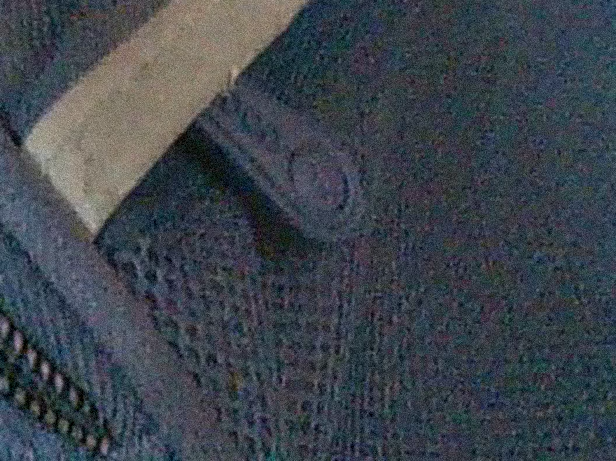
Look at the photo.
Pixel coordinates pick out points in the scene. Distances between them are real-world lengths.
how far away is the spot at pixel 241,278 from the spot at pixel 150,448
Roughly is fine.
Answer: ~2 centimetres.
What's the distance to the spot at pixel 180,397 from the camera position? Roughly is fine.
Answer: ~8 centimetres.
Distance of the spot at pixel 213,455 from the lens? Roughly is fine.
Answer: ~8 centimetres.
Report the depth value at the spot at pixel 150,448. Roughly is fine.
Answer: ~8 centimetres.
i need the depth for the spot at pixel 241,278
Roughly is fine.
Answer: ~10 centimetres.
